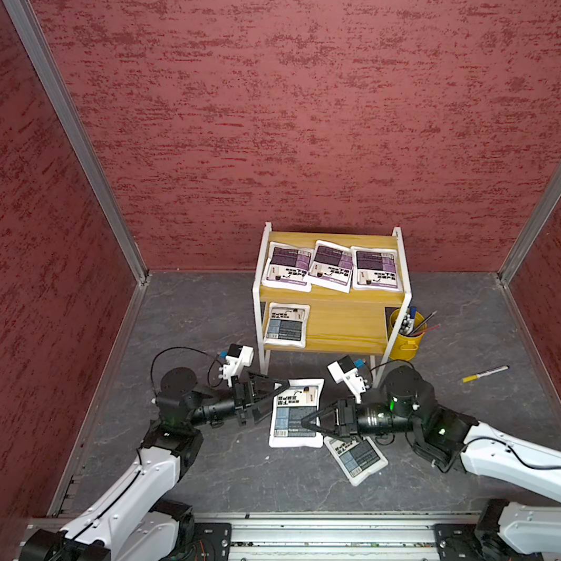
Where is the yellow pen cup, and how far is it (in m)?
(412, 325), 0.983 m
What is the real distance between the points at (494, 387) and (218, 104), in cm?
96.2
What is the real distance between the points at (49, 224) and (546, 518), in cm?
108.1
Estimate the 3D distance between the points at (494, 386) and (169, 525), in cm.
81.2
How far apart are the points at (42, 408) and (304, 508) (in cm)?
59.5
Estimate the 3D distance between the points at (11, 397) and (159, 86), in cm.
70.5
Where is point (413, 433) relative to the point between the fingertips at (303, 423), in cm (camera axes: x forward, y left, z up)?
-8.8, -17.2, 1.1
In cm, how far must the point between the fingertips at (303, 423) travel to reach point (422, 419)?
21.2
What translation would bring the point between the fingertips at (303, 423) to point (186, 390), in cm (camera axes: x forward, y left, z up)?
-7.6, 18.6, 7.5
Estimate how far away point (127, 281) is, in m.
1.21
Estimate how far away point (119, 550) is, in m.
0.47
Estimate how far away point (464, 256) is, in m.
1.22
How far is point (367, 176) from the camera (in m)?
1.00
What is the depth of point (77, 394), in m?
0.94
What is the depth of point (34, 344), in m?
0.79
